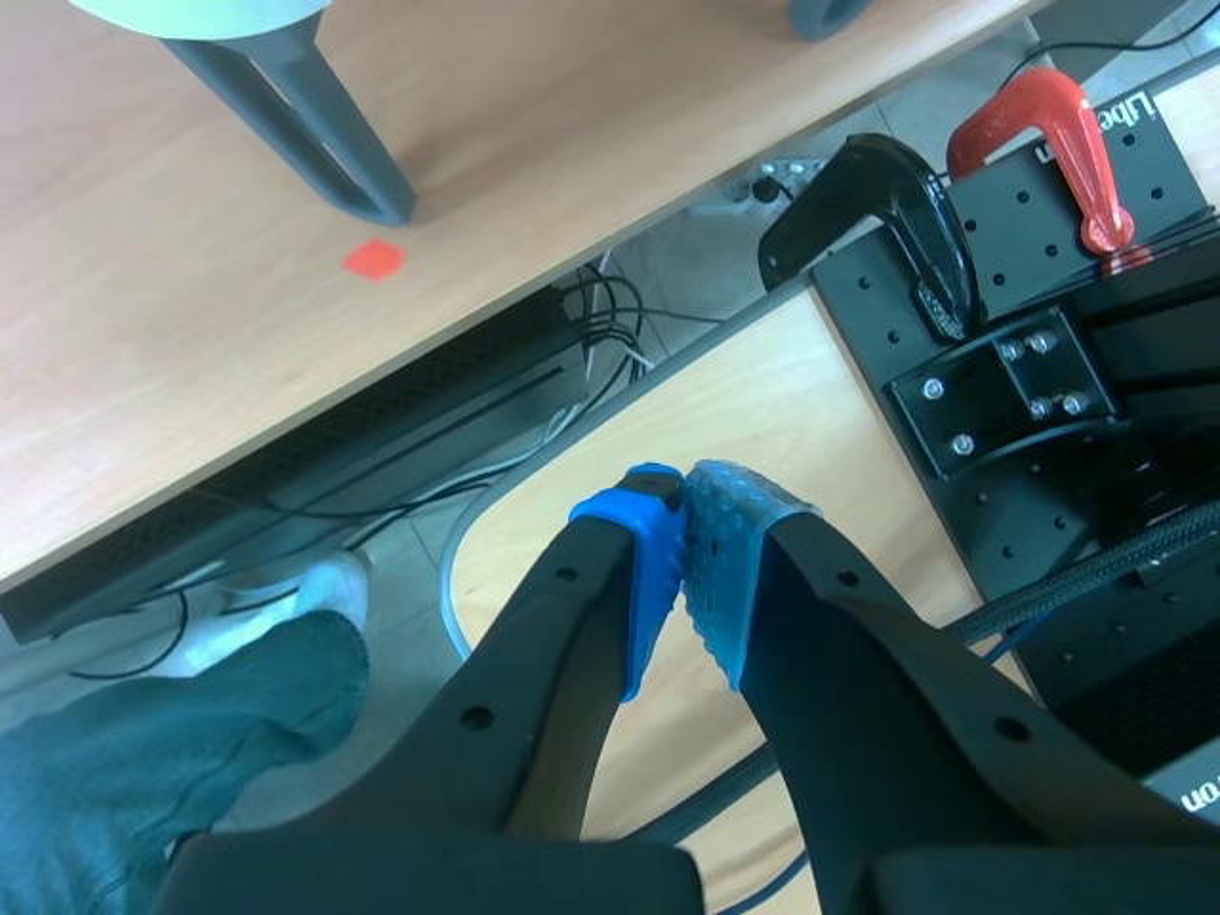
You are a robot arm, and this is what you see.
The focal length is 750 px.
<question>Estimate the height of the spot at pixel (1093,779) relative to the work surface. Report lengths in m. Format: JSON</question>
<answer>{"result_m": 0.315}</answer>
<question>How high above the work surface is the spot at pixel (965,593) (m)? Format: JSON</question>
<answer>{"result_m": 0.000}</answer>
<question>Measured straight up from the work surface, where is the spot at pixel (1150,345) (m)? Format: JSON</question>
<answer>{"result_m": 0.098}</answer>
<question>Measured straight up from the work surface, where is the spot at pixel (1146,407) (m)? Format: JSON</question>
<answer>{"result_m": 0.082}</answer>
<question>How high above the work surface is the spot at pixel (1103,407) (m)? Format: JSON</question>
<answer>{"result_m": 0.065}</answer>
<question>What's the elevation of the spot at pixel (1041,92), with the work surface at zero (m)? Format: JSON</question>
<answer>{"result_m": 0.019}</answer>
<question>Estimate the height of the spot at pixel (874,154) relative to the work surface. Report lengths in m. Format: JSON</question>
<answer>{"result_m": 0.023}</answer>
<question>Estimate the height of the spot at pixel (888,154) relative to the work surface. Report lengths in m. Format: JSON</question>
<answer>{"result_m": 0.032}</answer>
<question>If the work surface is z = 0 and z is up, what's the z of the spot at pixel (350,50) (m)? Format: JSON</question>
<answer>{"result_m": 0.000}</answer>
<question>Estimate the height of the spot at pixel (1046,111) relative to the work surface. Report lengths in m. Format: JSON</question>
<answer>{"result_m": 0.017}</answer>
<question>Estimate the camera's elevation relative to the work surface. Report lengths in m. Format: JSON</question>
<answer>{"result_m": 0.376}</answer>
